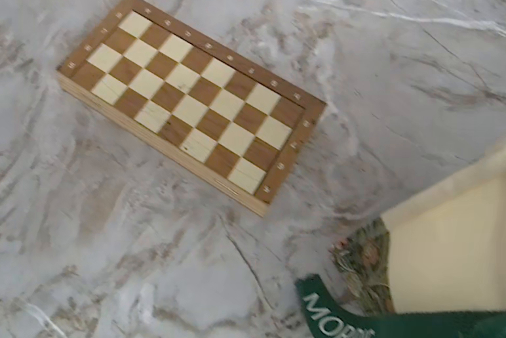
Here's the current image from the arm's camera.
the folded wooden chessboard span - 23 cm
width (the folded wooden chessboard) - 12 cm
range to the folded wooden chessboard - 42 cm
